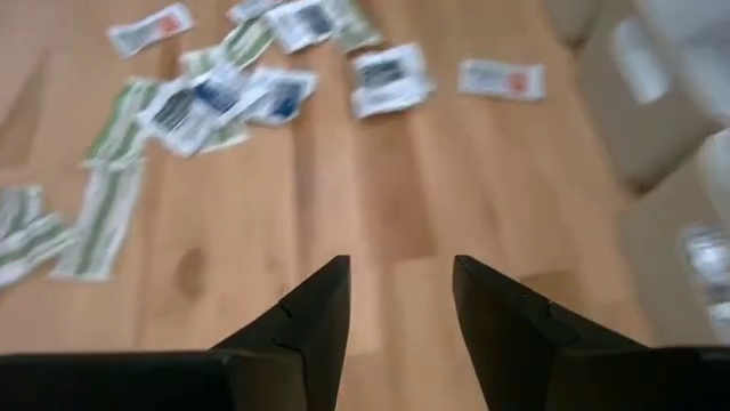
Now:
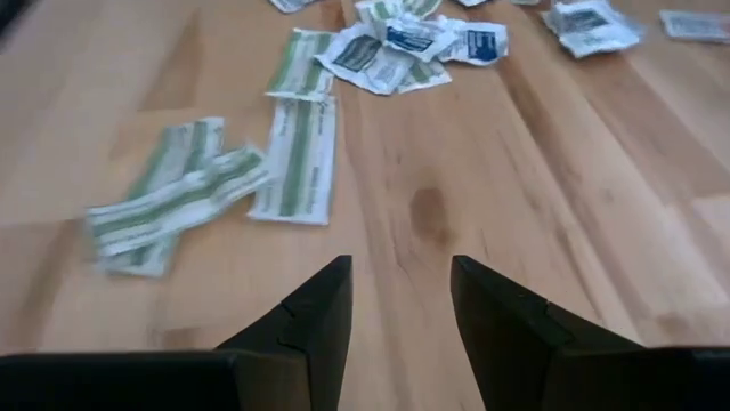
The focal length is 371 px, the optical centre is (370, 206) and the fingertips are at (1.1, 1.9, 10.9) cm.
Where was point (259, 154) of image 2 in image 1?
[68, 218]
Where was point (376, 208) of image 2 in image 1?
[151, 266]
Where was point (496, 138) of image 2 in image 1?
[264, 202]
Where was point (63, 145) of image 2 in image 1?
out of view
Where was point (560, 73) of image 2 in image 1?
[346, 132]
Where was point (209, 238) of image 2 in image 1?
[14, 295]
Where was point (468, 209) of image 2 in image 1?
[219, 268]
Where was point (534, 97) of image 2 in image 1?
[312, 158]
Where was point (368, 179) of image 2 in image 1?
[151, 241]
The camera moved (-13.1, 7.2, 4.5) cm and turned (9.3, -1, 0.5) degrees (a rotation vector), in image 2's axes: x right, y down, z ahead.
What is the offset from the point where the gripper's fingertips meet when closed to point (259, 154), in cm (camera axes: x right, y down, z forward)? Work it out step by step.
In image 1: (68, 218)
Lens distortion: small
With the camera's turn undone = (68, 218) rotated by (-9.3, 1, -0.5) degrees = (73, 281)
Shift in x = 73 - 259 = -186 px
Pixels from centre = 73 - 370 = -297 px
Depth = (focal length · move right - pixels from centre · move ahead) / shift = (371 · (-13.1) - (-297) · 4.5) / (-186) = (-4860.1 - (-1336.5)) / (-186) = -3523.6 / (-186) = 18.9 cm
Right of the camera = (x - centre x) · depth / focal length = (259 - 370) · 18.9 / 371 = -5.7 cm
Down from the camera = (y - centre y) · depth / focal length = (154 - 206) · 18.9 / 371 = -2.6 cm
Offset = (right, down, depth) - fingertips = (-5.7, -2.6, 18.9) - (1.1, 1.9, 10.9) = (-6.8, -4.5, 8.0) cm
Between the fingers? no
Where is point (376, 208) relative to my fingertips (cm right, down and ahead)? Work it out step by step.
In image 1: (151, 266)
Lens distortion: small
With the camera's turn undone = (151, 266) rotated by (-9.3, 1, -0.5) degrees = (152, 331)
Shift in x = 152 - 376 = -224 px
Pixels from centre = 152 - 370 = -218 px
Depth = (focal length · move right - pixels from centre · move ahead) / shift = (371 · (-13.1) - (-218) · 4.5) / (-224) = (-4860.1 - (-981)) / (-224) = -3879.1 / (-224) = 17.3 cm
Right of the camera = (x - centre x) · depth / focal length = (376 - 370) · 17.3 / 371 = 0.3 cm
Down from the camera = (y - centre y) · depth / focal length = (208 - 206) · 17.3 / 371 = 0.1 cm
Offset = (right, down, depth) - fingertips = (0.3, 0.1, 17.3) - (1.1, 1.9, 10.9) = (-0.8, -1.8, 6.4) cm
Between the fingers? no
